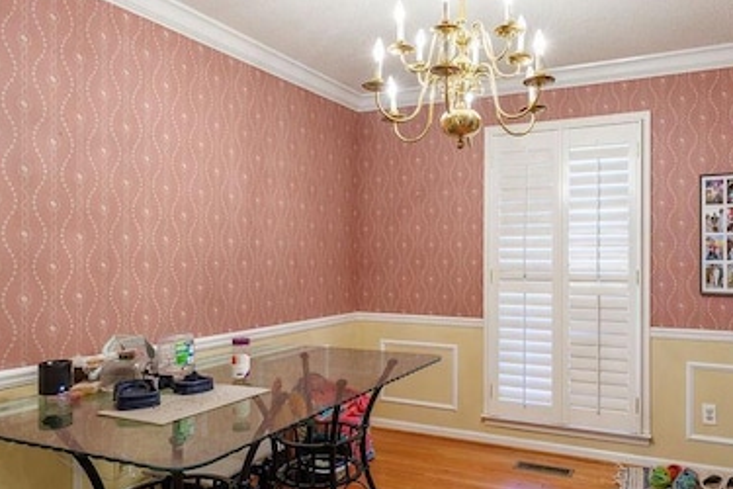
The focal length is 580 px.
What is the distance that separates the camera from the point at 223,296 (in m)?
3.33

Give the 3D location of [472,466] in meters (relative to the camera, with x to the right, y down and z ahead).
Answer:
(0.68, 1.41, 3.58)

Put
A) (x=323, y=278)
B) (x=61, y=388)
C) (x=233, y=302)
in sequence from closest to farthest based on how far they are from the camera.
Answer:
(x=61, y=388) → (x=233, y=302) → (x=323, y=278)

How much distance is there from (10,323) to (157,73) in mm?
1356

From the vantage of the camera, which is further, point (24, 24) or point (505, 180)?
point (505, 180)

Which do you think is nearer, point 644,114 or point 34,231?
point 34,231

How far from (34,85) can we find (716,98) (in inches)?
141

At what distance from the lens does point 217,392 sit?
2.34 meters

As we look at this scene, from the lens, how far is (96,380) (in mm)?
2455

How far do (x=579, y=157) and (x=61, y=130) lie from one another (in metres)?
2.94

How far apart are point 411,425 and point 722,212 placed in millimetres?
2598

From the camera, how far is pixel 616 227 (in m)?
3.60

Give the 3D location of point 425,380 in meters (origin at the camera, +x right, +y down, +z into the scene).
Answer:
(0.45, 1.02, 4.28)

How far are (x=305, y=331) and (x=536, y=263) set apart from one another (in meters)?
1.64

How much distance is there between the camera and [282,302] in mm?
3790

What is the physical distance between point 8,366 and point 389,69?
2.75 metres

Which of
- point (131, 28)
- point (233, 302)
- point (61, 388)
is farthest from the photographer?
point (233, 302)

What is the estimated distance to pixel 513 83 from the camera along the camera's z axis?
13.0ft

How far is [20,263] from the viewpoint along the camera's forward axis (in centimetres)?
241

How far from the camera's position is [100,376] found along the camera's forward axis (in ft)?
8.09

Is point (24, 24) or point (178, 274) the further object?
point (178, 274)

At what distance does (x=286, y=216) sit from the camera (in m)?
3.85

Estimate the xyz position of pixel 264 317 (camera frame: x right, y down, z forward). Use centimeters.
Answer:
(-61, 46, 363)
